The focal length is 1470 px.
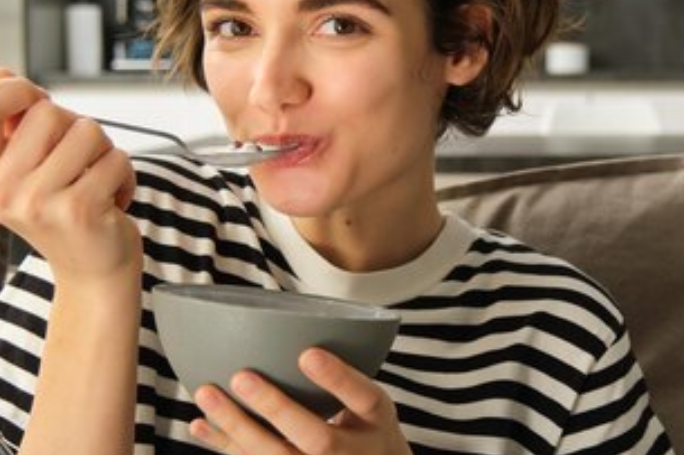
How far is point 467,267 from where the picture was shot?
1.23 metres

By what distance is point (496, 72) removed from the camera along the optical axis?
1.26 m

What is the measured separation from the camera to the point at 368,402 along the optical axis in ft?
2.61

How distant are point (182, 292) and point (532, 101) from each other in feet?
14.8

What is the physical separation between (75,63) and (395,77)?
4781 millimetres

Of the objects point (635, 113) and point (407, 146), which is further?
point (635, 113)

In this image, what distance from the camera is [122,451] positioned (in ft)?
3.36

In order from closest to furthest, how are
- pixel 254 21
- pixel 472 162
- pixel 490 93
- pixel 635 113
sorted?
pixel 254 21 < pixel 490 93 < pixel 472 162 < pixel 635 113

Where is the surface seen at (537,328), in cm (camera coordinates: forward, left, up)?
(119, -16, -8)

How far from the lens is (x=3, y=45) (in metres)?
5.31

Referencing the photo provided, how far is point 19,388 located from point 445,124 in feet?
1.44

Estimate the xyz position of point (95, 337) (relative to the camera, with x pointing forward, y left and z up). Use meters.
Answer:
(0.99, 0.16, -0.07)

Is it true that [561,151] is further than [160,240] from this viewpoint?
Yes

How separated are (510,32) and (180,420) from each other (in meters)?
0.42

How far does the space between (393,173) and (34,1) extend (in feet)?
15.0

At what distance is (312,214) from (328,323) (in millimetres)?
291

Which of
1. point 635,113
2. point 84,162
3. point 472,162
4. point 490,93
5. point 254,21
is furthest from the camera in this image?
point 635,113

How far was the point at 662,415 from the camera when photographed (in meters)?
1.30

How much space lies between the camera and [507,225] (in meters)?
1.40

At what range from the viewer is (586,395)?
3.82 ft

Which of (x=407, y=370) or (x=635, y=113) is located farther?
(x=635, y=113)

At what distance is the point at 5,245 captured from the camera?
139cm

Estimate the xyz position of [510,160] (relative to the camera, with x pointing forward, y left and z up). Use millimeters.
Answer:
(2861, -328, 131)
